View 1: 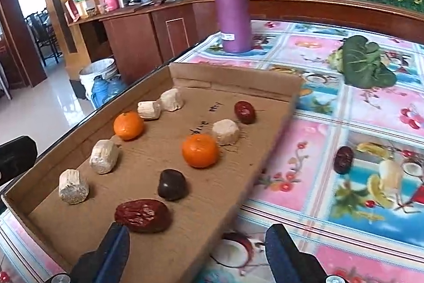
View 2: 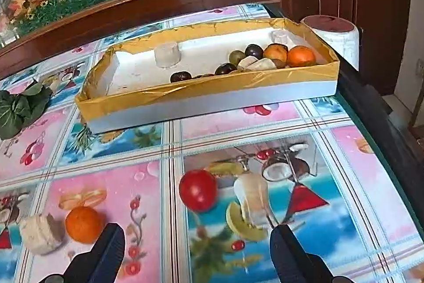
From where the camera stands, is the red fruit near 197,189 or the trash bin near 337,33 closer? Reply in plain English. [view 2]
The red fruit is nearer the lens.

